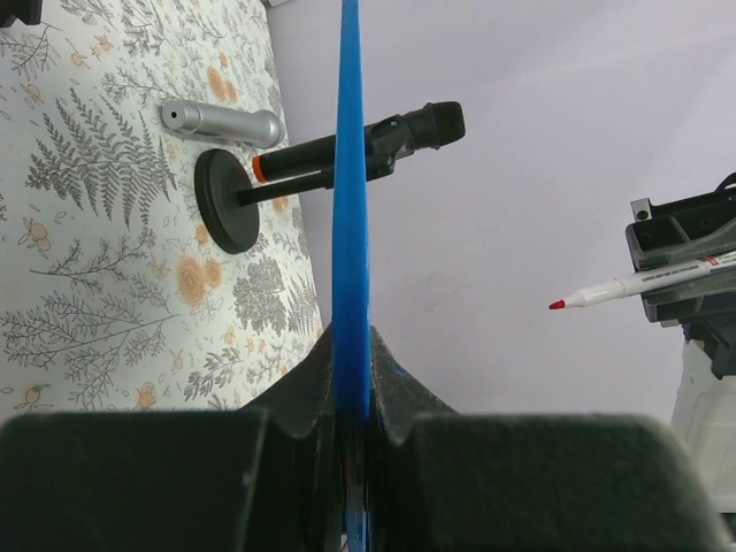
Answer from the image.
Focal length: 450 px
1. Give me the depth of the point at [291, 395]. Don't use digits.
Nine centimetres
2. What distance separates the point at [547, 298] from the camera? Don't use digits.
Seventy-five centimetres
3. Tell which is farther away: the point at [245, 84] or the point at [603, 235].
The point at [603, 235]
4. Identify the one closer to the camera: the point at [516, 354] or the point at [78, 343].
The point at [78, 343]
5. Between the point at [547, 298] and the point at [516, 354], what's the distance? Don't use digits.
Eleven centimetres
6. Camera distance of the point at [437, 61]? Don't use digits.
Seventy-six centimetres
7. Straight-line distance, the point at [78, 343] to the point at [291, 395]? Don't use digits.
Twenty-five centimetres
